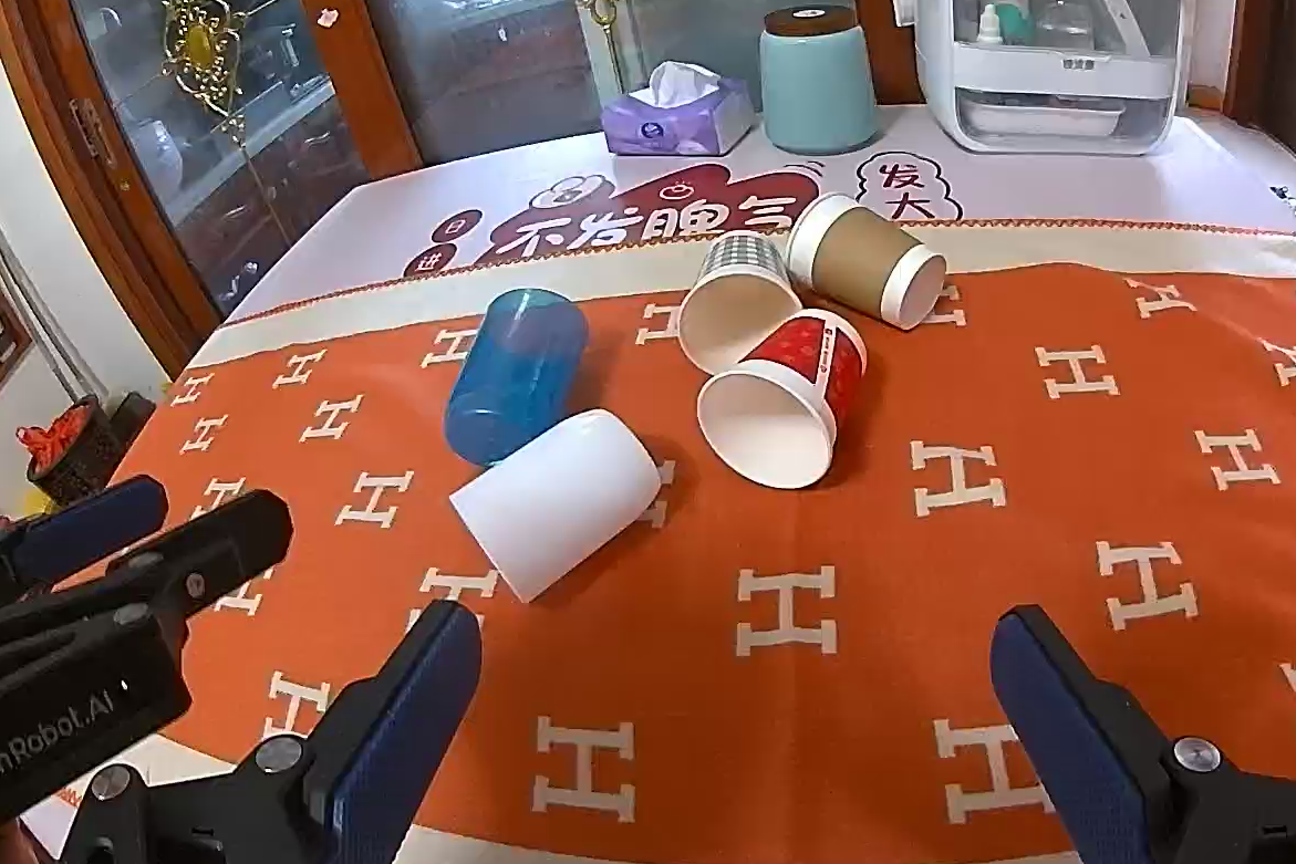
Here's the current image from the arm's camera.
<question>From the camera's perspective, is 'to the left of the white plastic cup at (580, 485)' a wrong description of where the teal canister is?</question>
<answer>Yes</answer>
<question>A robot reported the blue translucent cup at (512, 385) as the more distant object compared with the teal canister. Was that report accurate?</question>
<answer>No</answer>
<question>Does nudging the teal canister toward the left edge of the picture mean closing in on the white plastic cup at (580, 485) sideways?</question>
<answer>Yes</answer>
